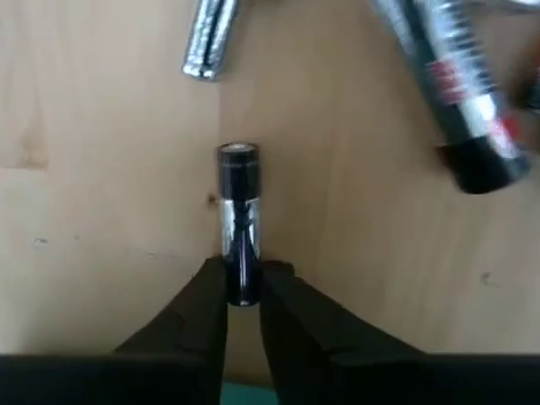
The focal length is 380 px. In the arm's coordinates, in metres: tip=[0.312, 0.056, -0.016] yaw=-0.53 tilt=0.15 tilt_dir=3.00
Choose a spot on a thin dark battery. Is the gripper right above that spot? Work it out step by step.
Thin dark battery: pixel (238, 219)
Spot straight below the gripper: (250, 276)
Error right in the image ≈ -0.003 m
Error up in the image ≈ 0.025 m
Image right, in the arm's axes = (cos(yaw), sin(yaw)) = (cos(-0.53), sin(-0.53)) = (0.863, -0.506)
Image up, in the arm's axes = (-sin(yaw), cos(yaw)) = (0.506, 0.863)
Move = error right × image right + error up × image up = -0.003 × (0.863, -0.506) + 0.025 × (0.506, 0.863) = (0.010, 0.023) m
Target = tip + move = (0.312, 0.056) + (0.010, 0.023) = (0.322, 0.079) m
Length of the move = √(0.010² + 0.023²) = 0.025 m
Lined up (within 0.02 m)? 0.025 ≥ 0.02, so no
